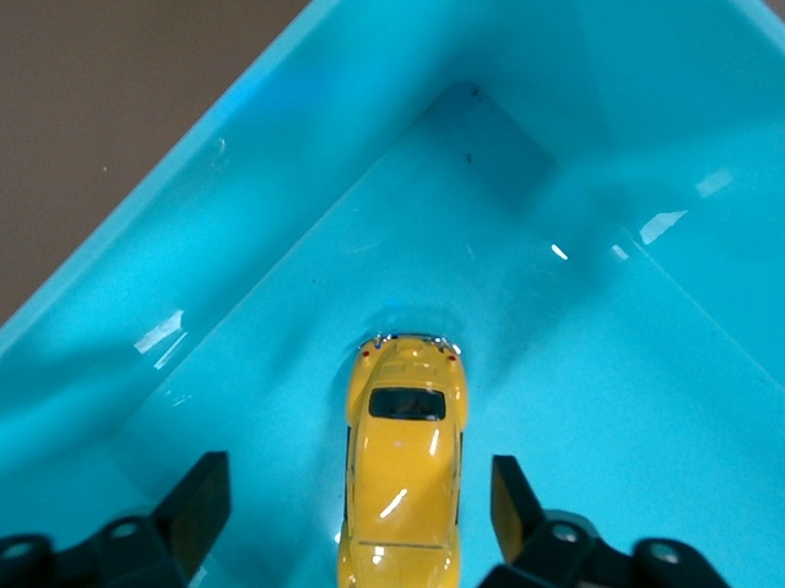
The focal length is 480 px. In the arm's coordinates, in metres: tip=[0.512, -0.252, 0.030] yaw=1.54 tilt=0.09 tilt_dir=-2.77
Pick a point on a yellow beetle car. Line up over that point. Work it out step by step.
Yellow beetle car: pixel (402, 472)
Where the gripper would land: (365, 464)
Error right in the picture ≈ 0.014 m
Error up in the picture ≈ -0.003 m
Picture right, in the arm's axes = (cos(yaw), sin(yaw)) = (cos(1.54), sin(1.54)) = (0.031, 1.000)
Picture up, in the arm's axes = (-sin(yaw), cos(yaw)) = (-1.000, 0.031)
Move = error right × picture right + error up × picture up = 0.014 × (0.031, 1.000) + (-0.003) × (-1.000, 0.031) = (0.003, 0.014) m
Target = tip + move = (0.512, -0.252) + (0.003, 0.014) = (0.515, -0.238) m
Distance to move = √(0.003² + 0.014²) = 0.014 m
Lined up to begin with (within 0.02 m)? 0.014 < 0.02, so yes
